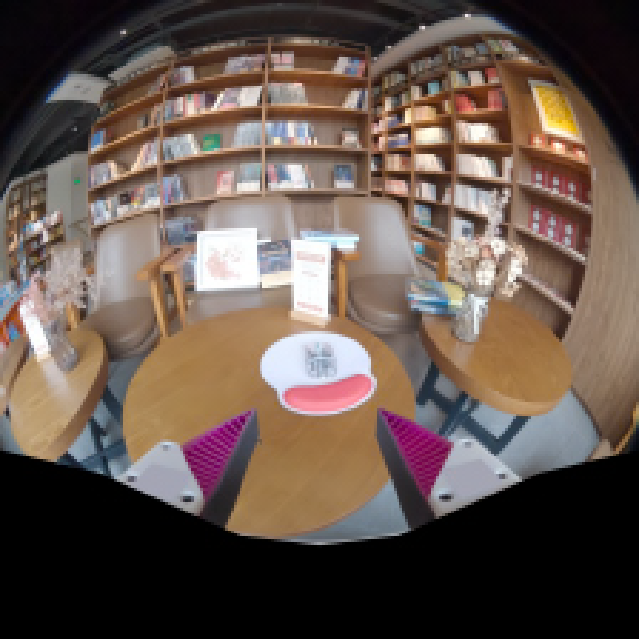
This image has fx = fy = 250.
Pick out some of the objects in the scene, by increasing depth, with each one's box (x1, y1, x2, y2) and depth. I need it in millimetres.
round wooden side table: [123, 308, 414, 539]; 309 mm
red sausage-shaped object: [282, 374, 374, 414]; 445 mm
round wooden side table: [416, 300, 571, 454]; 504 mm
glass vase: [451, 291, 491, 342]; 587 mm
white sign stand: [291, 240, 331, 328]; 602 mm
book: [405, 277, 465, 308]; 771 mm
brown leather chair: [80, 214, 177, 359]; 915 mm
white picture frame: [194, 228, 260, 291]; 1078 mm
book: [257, 240, 291, 288]; 1117 mm
brown leather chair: [160, 194, 297, 328]; 1146 mm
brown leather chair: [334, 197, 428, 334]; 1153 mm
book: [203, 134, 220, 151]; 1576 mm
book: [217, 171, 234, 194]; 1836 mm
book: [334, 165, 354, 188]; 1942 mm

